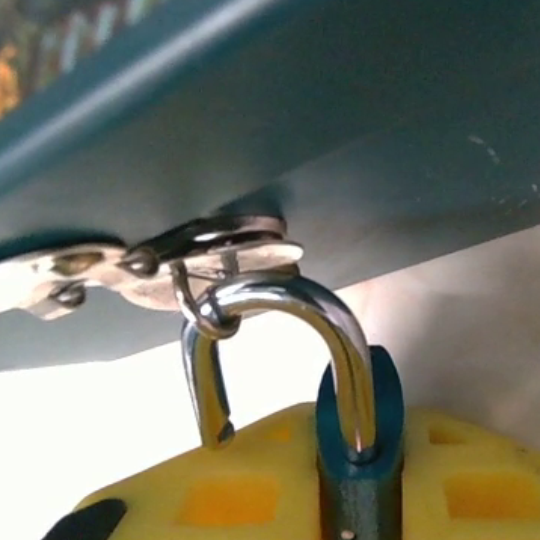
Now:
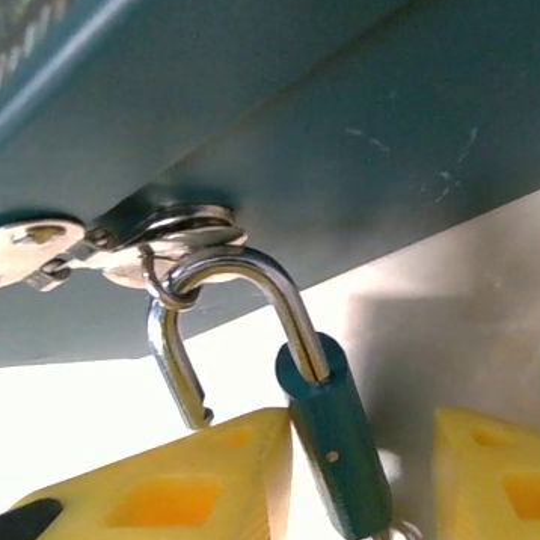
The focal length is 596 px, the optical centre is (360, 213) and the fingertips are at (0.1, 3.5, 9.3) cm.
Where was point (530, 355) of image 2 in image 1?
out of view
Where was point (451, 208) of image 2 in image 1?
[537, 218]
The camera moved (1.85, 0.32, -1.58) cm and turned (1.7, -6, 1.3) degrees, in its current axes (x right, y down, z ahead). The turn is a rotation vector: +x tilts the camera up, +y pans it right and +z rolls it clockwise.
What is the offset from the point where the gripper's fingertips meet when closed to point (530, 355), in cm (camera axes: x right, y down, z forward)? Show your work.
In image 1: out of view, so can't triangulate
Depth by eye: about 9.2 cm
Right of the camera = (x - centre x) * depth / focal length = (530 - 360) * 9.2 / 596 = 2.6 cm
Down from the camera = (y - centre y) * depth / focal length = (355 - 213) * 9.2 / 596 = 2.2 cm
Offset = (right, down, depth) - fingertips = (2.6, 2.2, 9.2) - (0.1, 3.5, 9.3) = (2.5, -1.3, -0.1) cm
Between the fingers? maybe
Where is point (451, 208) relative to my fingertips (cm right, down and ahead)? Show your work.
In image 1: (537, 218)
Lens distortion: small
Without the rotation = (537, 218) rotated by (-1.7, 6, -1.3) degrees = (608, 231)
Parallax in x = 608 - 451 = 157 px
Pixels from centre = 608 - 360 = 248 px
Depth = (focal length * move right - pixels from centre * move ahead) / parallax = (596 * 1.85 - 248 * (-1.58)) / 157 = (1102.6 - (-391.84)) / 157 = 1494.44 / 157 = 9.5 cm
Right of the camera = (x - centre x) * depth / focal length = (451 - 360) * 9.5 / 596 = 1.5 cm
Down from the camera = (y - centre y) * depth / focal length = (208 - 213) * 9.5 / 596 = -0.1 cm
Offset = (right, down, depth) - fingertips = (1.5, -0.1, 9.5) - (0.1, 3.5, 9.3) = (1.4, -3.6, 0.2) cm
Between the fingers? no
